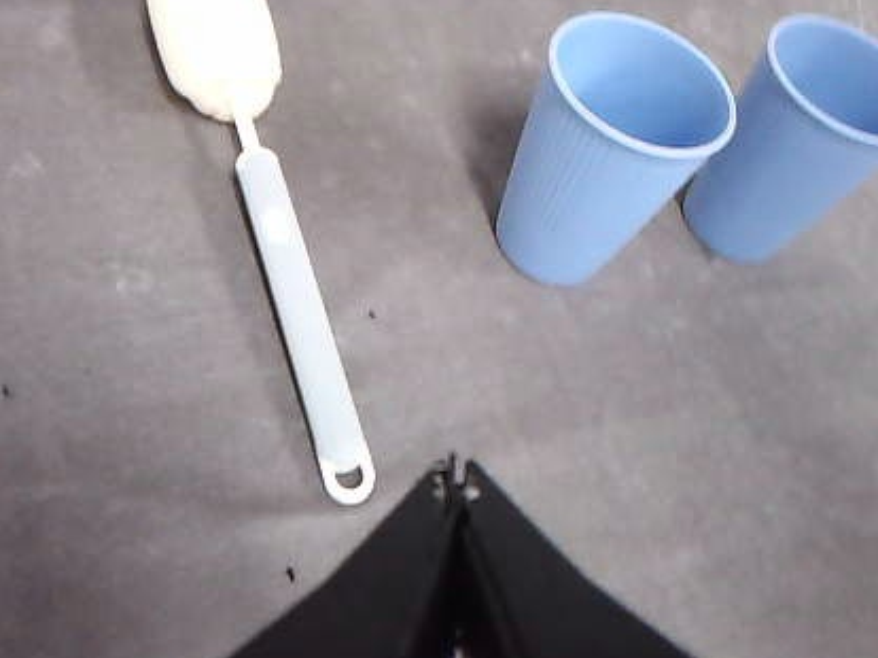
**Question:** What's the distance to the cup brush located at x=281, y=247 from the camera position? Reply in plain English.
**Answer:** In this image, the depth of the cup brush located at x=281, y=247 is roughly 39.2 cm.

**Question:** how far is the cup brush located at x=281, y=247 off the gripper centerline, left or right? Reply in plain English.
**Answer:** The sideways correction needed to align the end effector with the cup brush located at x=281, y=247 is 7.1 cm left.

